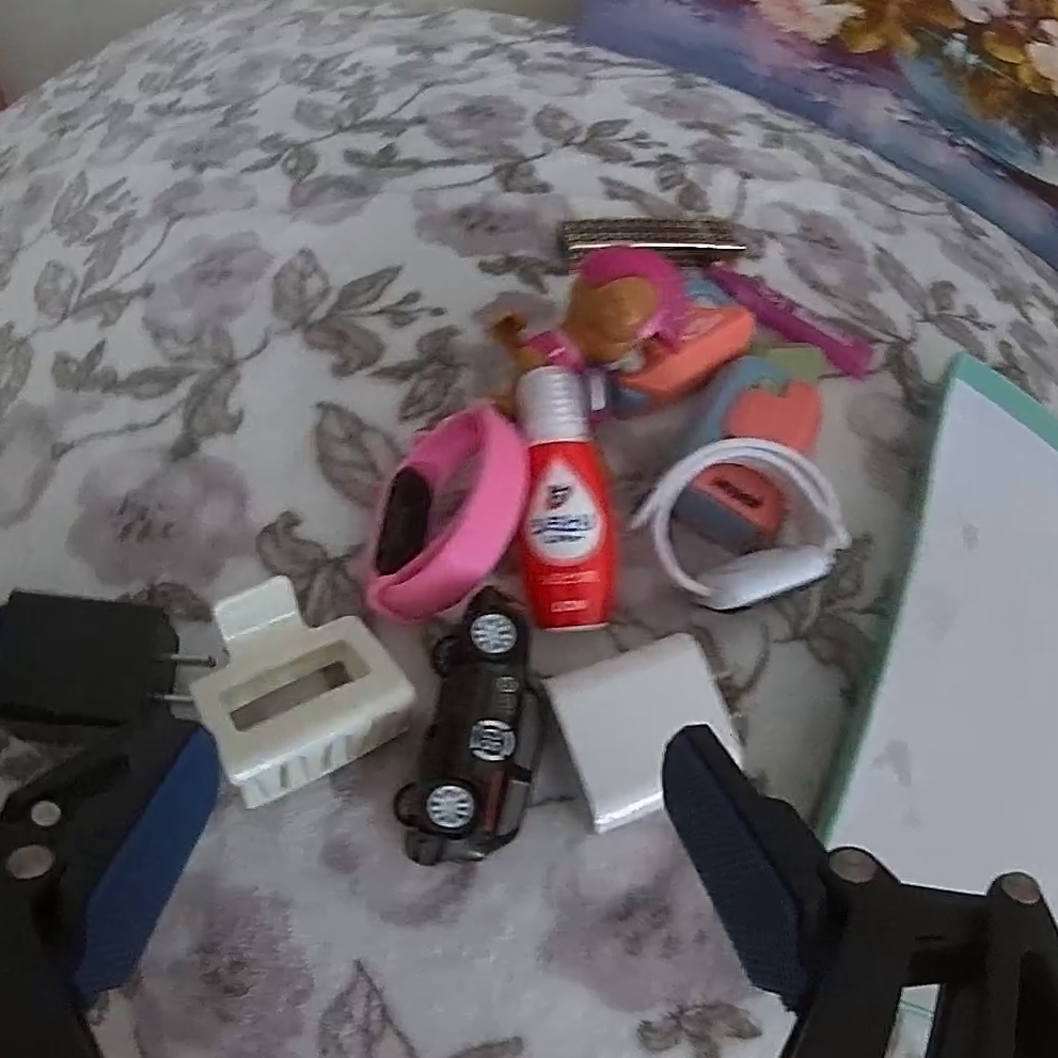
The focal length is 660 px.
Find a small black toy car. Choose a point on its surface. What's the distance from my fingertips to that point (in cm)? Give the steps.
Where the fingertips would meet: pixel (439, 728), depth ≈ 12.9 cm
Small black toy car: pixel (467, 801), depth ≈ 14.5 cm
Ahead = object depth − fingertip depth = 14.5 − 12.9 = 1.6 cm
Right of the fingertips ≈ 0.7 cm
Down from the fingertips ≈ 2.3 cm
Distance = √(ahead² + right² + down²) = √(1.6² + 0.7² + 2.3²) = 2.9 cm
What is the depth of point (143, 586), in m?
0.209
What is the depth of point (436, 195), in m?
0.291
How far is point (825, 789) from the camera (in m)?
0.164
